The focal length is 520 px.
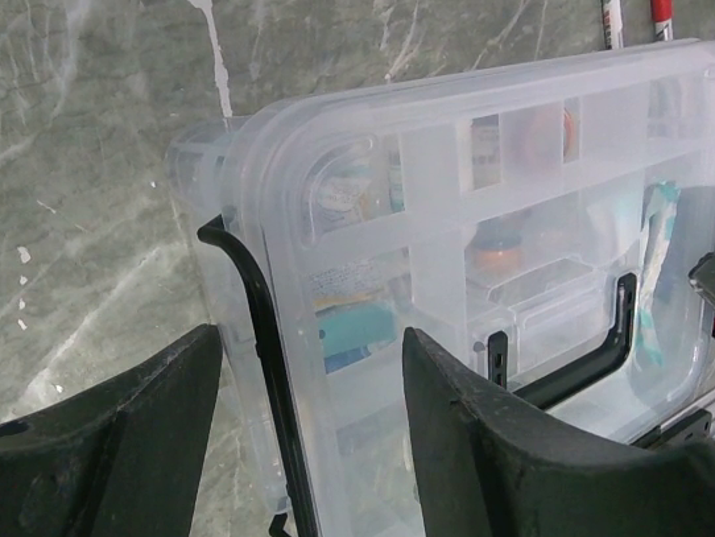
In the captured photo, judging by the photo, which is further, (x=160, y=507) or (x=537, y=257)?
(x=537, y=257)

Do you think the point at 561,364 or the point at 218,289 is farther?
the point at 218,289

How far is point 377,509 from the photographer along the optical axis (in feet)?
0.537

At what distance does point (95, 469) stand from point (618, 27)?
402mm

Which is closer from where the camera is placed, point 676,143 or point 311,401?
point 311,401

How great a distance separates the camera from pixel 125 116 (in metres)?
0.217

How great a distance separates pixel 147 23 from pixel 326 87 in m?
0.089

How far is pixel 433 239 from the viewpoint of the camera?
0.149 meters

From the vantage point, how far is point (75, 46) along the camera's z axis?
0.662 feet

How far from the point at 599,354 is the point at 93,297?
218mm

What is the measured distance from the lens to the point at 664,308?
23.5 centimetres

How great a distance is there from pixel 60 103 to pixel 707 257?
0.280 m

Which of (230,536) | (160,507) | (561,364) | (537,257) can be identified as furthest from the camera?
(230,536)

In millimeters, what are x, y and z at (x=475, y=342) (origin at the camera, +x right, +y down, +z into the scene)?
(39, 24, 171)

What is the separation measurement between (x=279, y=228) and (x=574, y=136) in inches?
4.25

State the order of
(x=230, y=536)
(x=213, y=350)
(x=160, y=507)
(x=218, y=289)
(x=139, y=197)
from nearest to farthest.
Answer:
(x=160, y=507), (x=213, y=350), (x=139, y=197), (x=218, y=289), (x=230, y=536)

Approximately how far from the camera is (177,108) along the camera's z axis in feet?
0.747

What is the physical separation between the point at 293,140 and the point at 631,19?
0.354 meters

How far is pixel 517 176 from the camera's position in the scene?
0.533 ft

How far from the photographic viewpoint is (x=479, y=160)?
152 mm

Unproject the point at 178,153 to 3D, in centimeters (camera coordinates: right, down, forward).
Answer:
(-8.2, -5.2, 23.2)

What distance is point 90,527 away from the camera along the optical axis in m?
0.067

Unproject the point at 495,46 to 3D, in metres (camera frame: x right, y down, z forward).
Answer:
(0.082, -0.133, 0.314)
